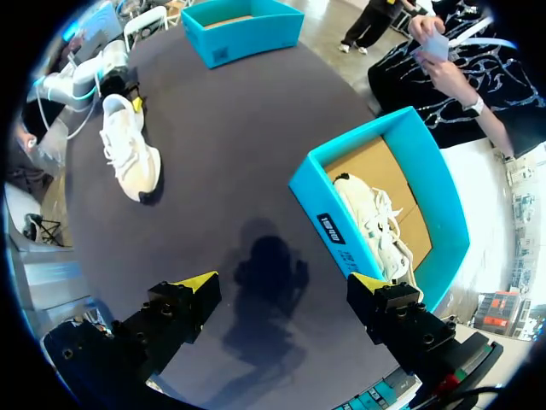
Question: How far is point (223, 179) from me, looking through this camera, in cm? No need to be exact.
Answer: About 33 centimeters.

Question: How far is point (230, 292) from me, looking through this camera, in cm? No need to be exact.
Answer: About 31 centimeters.

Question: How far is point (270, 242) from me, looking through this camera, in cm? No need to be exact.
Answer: About 33 centimeters.

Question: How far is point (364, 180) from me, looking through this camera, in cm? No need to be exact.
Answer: About 37 centimeters.

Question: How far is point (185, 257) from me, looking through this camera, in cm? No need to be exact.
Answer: About 30 centimeters.

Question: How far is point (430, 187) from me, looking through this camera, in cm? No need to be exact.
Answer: About 33 centimeters.

